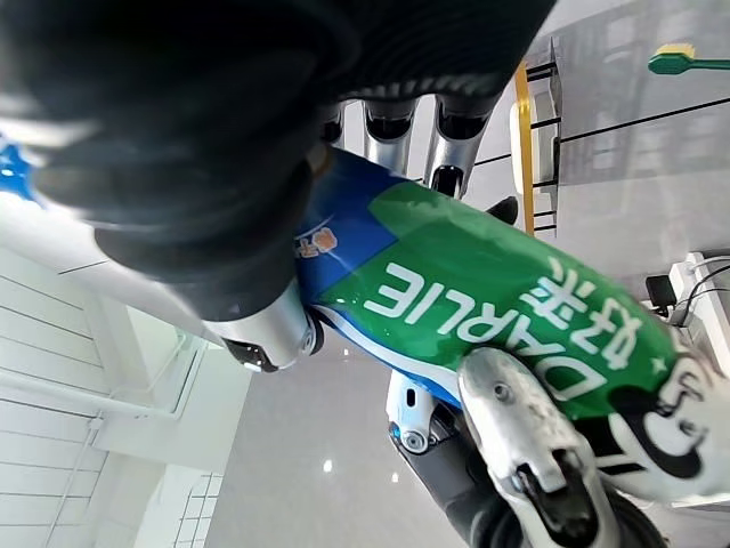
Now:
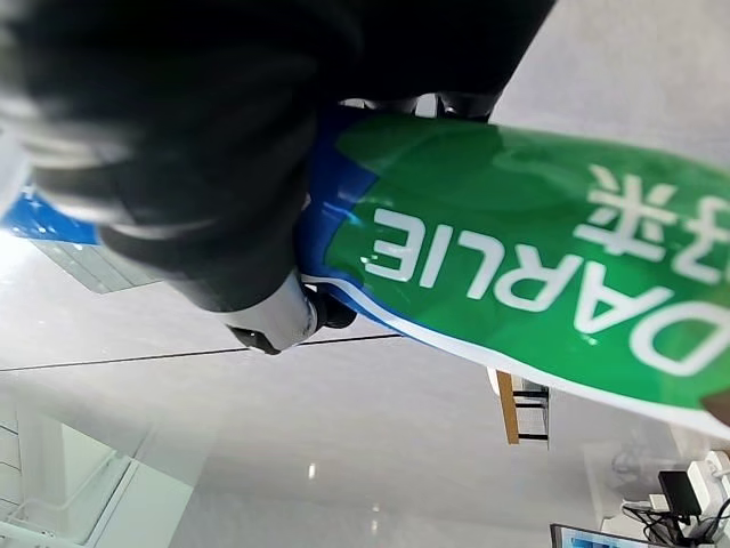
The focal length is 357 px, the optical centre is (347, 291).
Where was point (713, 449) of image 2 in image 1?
[691, 251]
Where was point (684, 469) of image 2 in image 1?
[667, 273]
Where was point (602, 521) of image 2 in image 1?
hidden
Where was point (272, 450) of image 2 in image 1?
hidden
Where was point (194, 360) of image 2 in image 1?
hidden
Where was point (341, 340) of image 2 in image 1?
hidden
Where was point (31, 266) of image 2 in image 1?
hidden
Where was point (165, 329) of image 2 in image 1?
hidden
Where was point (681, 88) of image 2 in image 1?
out of view
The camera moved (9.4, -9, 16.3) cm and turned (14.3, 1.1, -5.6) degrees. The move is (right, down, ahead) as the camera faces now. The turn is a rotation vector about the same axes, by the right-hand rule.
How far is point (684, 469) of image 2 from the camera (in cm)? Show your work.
In image 1: (667, 273)
Lens distortion: small
Without the rotation = (667, 273) rotated by (-14.3, -1.1, 5.6) degrees = (660, 394)
Shift in y = 394 - 469 = -75 px
Pixels from centre = 394 - 291 = 103 px
Depth = (focal length * move down - pixels from centre * move ahead) / shift = (357 * (-9) - 103 * 16.3) / (-75) = (-3213 - 1678.9) / (-75) = -4891.9 / (-75) = 65.2 cm
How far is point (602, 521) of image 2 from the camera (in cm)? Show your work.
In image 1: hidden, so can't triangulate
Depth: about 92.2 cm
